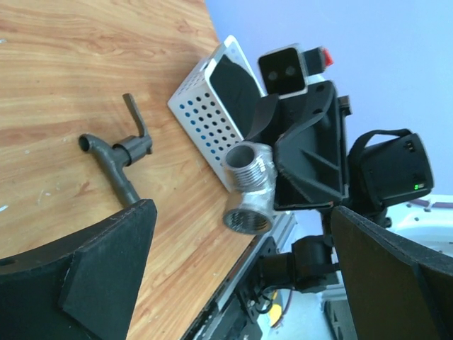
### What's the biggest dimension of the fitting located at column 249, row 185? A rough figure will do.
I'd say 0.05 m.

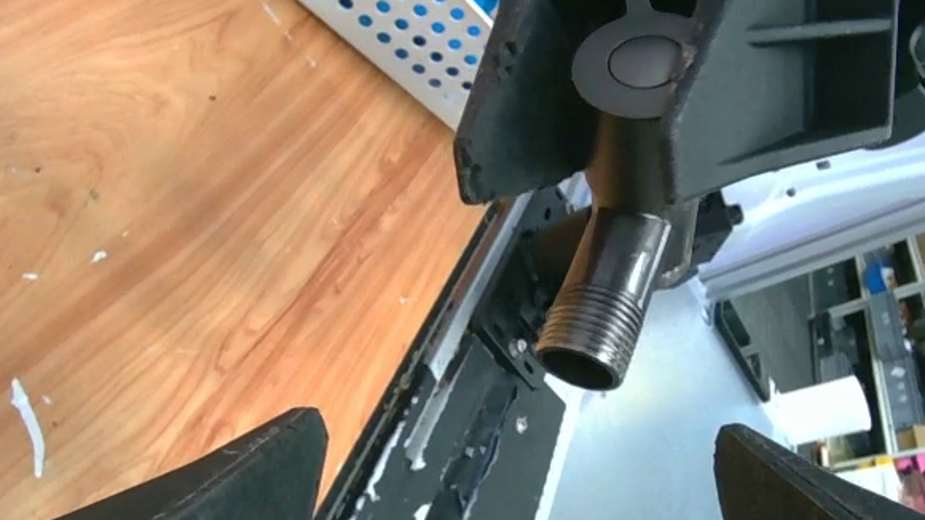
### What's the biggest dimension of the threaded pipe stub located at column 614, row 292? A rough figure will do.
I'd say 0.04 m.

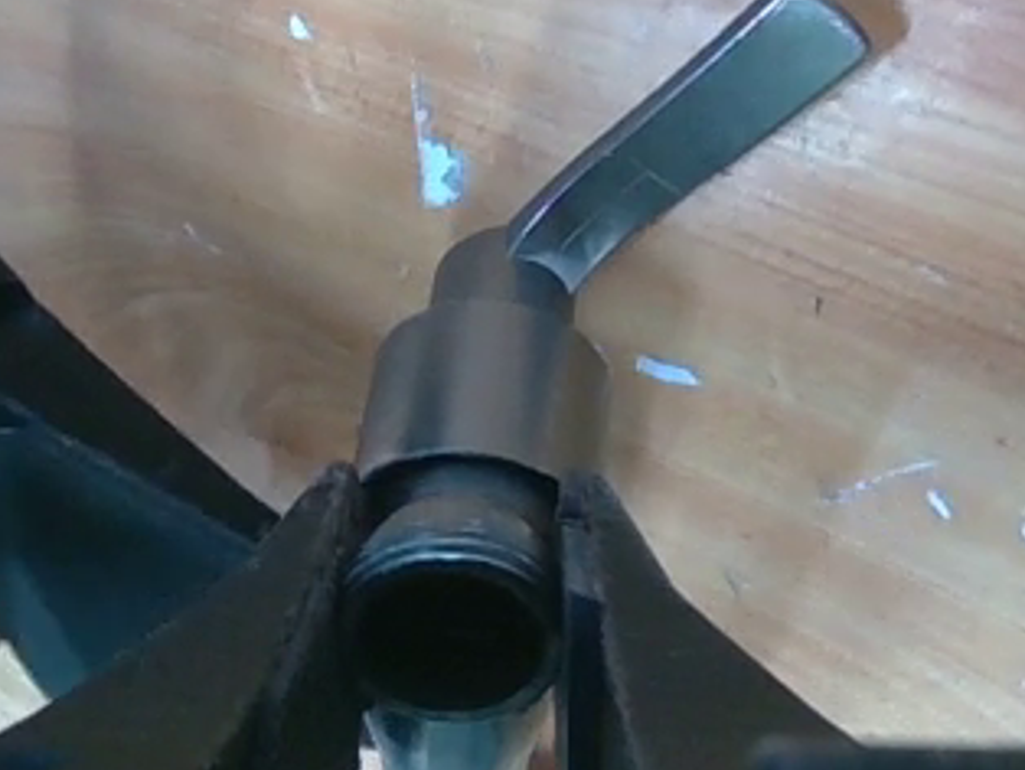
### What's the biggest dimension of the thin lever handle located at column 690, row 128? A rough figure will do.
I'd say 0.05 m.

